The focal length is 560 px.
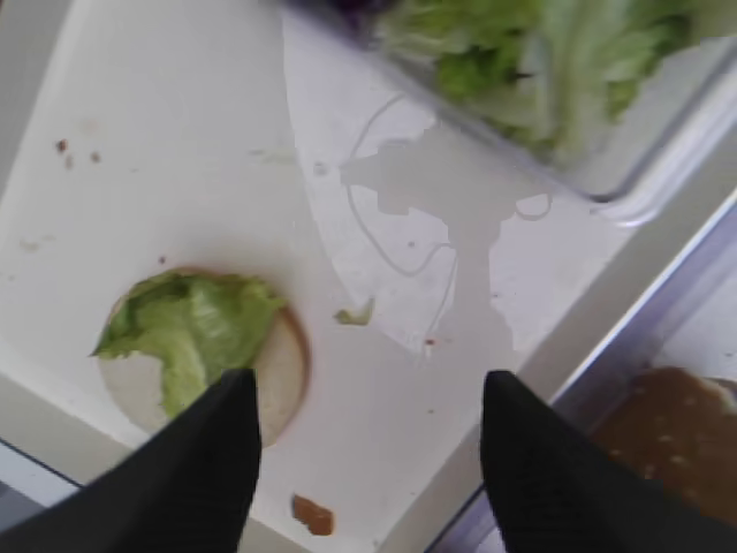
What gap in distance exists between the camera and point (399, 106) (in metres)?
0.213

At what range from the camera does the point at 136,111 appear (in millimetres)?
229

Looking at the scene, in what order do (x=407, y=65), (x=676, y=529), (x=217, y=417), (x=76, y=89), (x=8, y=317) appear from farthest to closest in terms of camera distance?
(x=8, y=317)
(x=76, y=89)
(x=407, y=65)
(x=217, y=417)
(x=676, y=529)

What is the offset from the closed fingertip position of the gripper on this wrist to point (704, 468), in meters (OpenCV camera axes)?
(0.097, 0.028, 0.046)

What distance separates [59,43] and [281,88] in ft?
0.300

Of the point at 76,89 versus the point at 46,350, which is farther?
the point at 46,350

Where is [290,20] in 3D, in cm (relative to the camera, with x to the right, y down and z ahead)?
(-3.0, -8.8, 20.9)

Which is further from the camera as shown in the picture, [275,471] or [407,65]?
[275,471]

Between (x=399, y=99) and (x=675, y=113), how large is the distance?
9.8 cm

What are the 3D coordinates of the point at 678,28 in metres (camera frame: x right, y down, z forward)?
(0.089, -0.067, 0.164)

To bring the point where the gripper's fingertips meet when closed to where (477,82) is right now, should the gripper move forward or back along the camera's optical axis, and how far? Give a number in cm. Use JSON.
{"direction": "forward", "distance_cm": 6.8}

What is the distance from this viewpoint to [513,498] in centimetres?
9.8

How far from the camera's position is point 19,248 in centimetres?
25.6

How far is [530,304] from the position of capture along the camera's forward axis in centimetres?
23.0

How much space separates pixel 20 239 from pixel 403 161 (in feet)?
0.579

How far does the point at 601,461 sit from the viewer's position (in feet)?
0.271

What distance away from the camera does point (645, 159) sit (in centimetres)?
20.5

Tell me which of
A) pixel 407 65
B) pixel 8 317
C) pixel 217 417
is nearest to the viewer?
pixel 217 417

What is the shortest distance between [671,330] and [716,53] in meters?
0.103

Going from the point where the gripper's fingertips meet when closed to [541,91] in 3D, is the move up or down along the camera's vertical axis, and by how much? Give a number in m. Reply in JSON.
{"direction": "up", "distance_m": 0.087}

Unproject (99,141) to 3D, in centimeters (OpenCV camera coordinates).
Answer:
(-11.3, -4.9, 23.5)

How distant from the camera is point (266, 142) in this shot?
0.225 m

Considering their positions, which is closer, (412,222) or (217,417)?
(217,417)

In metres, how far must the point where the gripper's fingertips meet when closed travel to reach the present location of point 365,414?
0.143

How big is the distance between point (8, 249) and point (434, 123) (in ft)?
0.654

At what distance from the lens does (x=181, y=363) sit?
0.719ft

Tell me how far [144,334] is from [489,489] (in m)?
0.146
